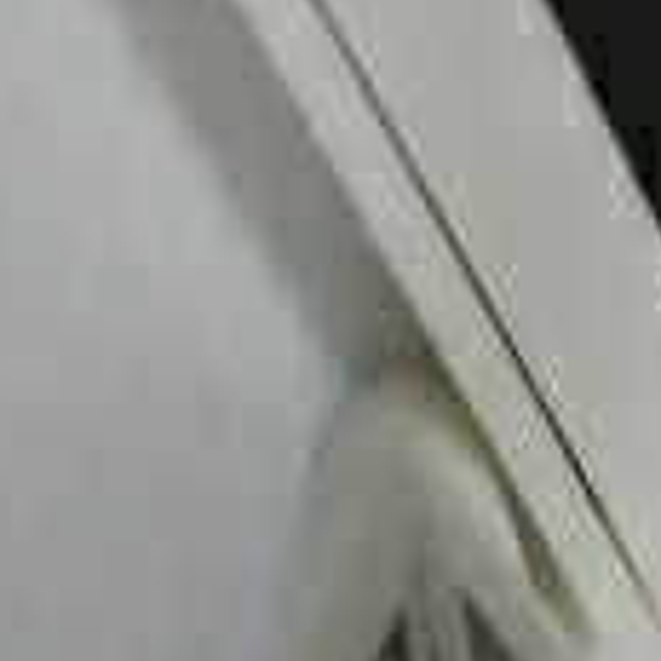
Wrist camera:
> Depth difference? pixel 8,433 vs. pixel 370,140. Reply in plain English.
The front-to-back separation from pixel 370,140 back to pixel 8,433 is 1.2 inches.
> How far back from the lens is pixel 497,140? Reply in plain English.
Pixel 497,140 has a depth from the camera of 4.7 inches.
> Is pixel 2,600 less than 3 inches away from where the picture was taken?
No.
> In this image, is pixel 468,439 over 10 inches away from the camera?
No.
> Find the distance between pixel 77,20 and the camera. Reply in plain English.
From where the picture was taken, pixel 77,20 is about 5.6 inches away.
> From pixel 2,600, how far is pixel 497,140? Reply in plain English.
The distance of pixel 2,600 from pixel 497,140 is about 3.6 inches.
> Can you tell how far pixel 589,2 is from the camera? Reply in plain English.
Seen from the camera, pixel 589,2 lies at a depth of 5.8 inches.
